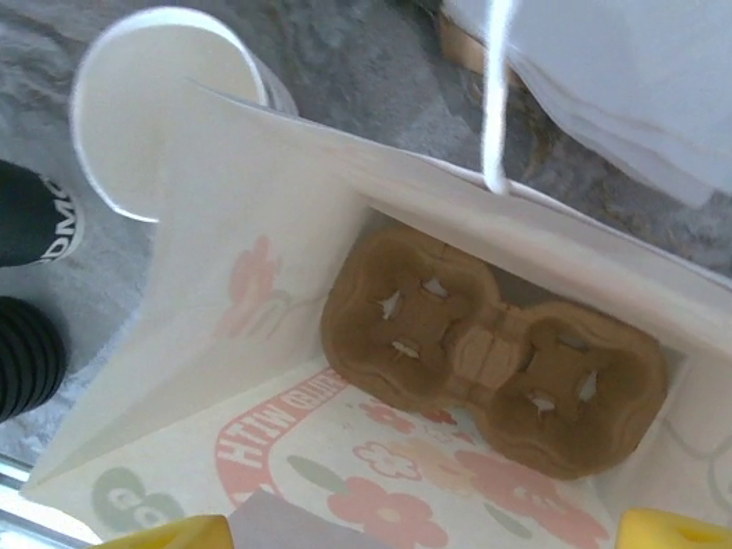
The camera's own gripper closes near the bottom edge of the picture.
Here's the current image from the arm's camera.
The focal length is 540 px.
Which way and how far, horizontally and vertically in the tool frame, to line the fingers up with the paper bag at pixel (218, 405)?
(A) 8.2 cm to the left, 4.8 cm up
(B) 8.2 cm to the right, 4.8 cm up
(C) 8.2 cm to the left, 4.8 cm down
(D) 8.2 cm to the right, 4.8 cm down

C

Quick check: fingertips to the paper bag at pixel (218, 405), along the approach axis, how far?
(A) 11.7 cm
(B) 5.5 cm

A

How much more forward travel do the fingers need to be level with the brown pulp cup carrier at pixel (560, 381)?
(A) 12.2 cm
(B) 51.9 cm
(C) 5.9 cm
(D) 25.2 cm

D

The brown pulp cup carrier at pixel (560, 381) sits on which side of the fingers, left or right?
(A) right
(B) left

A

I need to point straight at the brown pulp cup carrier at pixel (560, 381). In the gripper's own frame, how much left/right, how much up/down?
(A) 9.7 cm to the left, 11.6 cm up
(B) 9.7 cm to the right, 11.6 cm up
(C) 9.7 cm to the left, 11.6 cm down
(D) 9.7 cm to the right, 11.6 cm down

D

